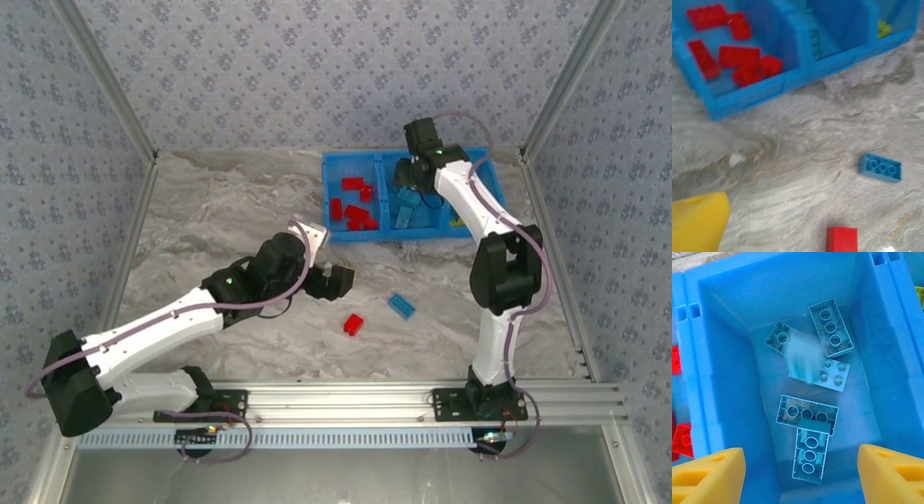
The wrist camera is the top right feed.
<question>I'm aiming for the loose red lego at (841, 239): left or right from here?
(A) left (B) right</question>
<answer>(B) right</answer>
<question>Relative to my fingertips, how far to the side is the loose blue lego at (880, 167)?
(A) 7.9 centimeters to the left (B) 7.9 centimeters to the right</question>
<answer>(B) 7.9 centimeters to the right</answer>
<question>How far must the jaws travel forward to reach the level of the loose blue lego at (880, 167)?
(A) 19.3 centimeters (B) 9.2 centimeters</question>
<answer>(A) 19.3 centimeters</answer>
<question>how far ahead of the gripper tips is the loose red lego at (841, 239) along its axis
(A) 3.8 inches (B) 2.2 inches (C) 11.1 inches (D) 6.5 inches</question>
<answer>(A) 3.8 inches</answer>
